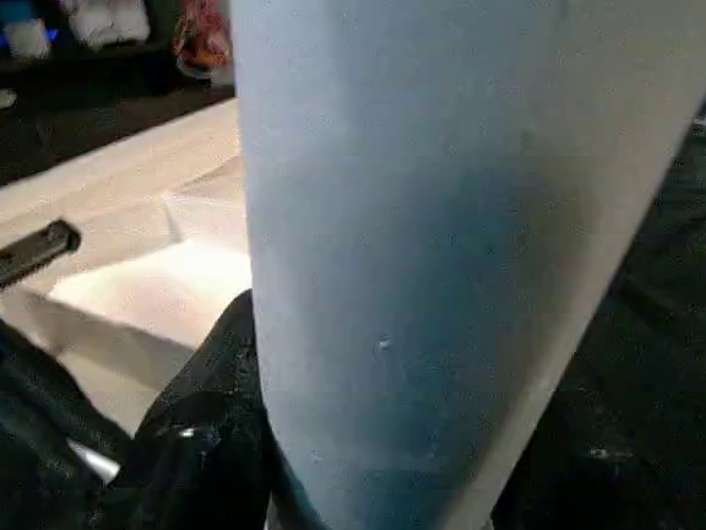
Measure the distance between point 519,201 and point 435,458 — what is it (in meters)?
0.035

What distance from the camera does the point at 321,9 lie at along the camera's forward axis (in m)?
0.041

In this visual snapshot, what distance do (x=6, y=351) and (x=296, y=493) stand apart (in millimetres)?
183

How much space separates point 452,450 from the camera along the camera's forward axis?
0.202 feet

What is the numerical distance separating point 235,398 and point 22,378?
175mm

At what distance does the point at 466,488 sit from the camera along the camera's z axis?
0.219 ft

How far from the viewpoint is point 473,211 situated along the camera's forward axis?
0.153ft

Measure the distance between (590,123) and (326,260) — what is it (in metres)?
0.028

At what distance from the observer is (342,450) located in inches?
2.45

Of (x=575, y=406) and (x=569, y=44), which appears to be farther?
(x=575, y=406)

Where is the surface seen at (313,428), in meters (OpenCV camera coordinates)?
(-0.005, 0.021, 0.063)

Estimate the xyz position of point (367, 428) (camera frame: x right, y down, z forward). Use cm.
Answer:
(0.2, 2.0, 6.0)

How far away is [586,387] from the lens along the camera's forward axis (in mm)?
71

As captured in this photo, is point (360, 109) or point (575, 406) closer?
point (360, 109)

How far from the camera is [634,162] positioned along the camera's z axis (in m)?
0.047

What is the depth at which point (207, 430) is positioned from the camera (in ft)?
0.195

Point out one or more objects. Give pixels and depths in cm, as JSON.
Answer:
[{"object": "tube", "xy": [439, 223], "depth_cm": 4.7}]
